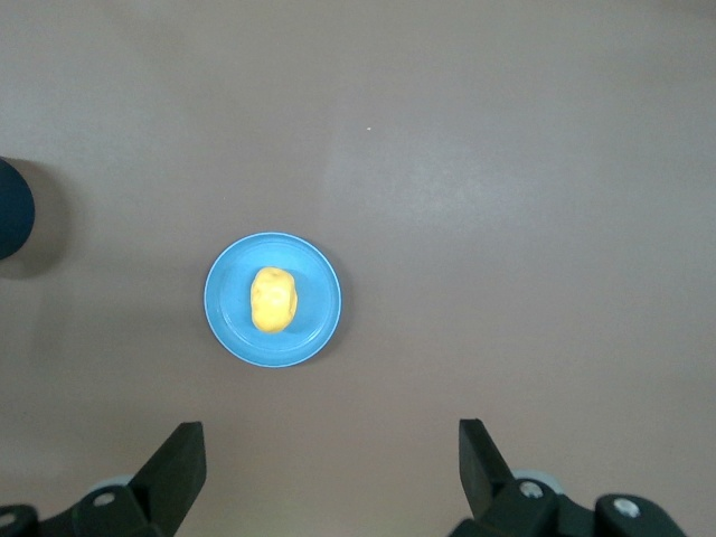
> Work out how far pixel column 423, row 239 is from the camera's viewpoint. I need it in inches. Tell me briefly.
Pixel column 423, row 239 is at a depth of 25.1 in.
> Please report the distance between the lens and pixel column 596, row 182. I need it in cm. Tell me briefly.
From the viewpoint of this photo, pixel column 596, row 182 is 62.6 cm away.
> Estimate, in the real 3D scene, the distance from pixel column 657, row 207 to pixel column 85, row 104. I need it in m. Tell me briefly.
The 3D distance between pixel column 657, row 207 and pixel column 85, row 104 comes to 0.843 m.
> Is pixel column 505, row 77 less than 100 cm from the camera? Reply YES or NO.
YES
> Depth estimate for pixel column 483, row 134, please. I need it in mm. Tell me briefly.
The depth of pixel column 483, row 134 is 619 mm.
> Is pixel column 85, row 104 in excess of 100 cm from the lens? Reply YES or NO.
NO
